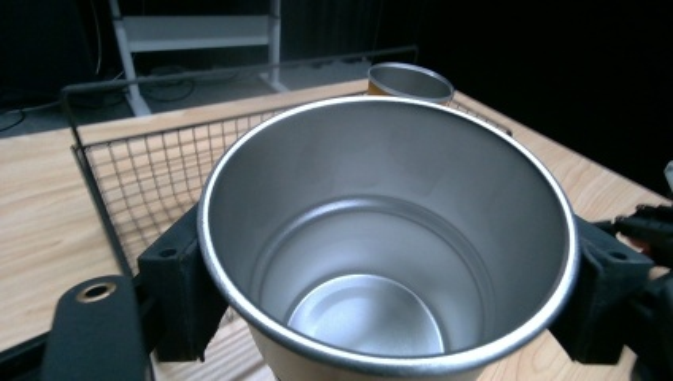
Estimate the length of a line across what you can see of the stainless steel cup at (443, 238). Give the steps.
True span ≈ 7.0 cm
Opposite edges: (200, 238), (576, 238)
Span in the image = 576 − 200 = 376 px
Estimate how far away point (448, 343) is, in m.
0.110
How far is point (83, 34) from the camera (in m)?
1.220
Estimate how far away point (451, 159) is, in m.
0.097
